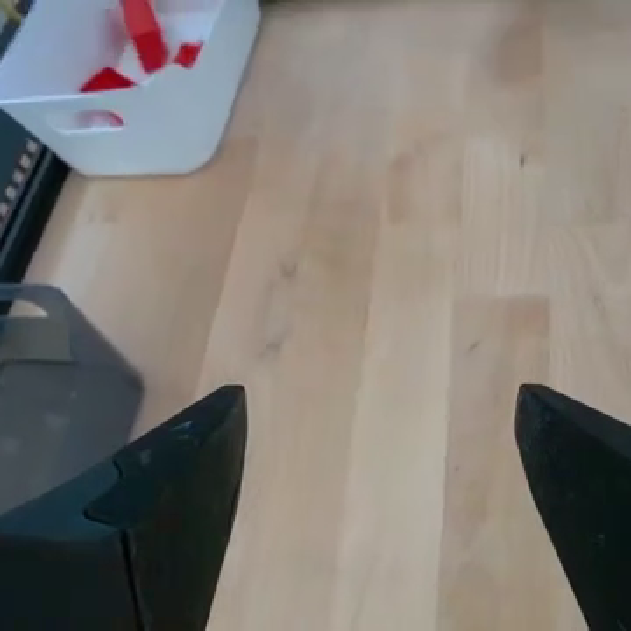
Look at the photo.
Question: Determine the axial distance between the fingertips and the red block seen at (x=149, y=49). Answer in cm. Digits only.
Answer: 39.7

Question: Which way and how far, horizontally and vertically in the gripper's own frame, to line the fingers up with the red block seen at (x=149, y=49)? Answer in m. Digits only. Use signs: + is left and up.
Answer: (+0.152, +0.105)

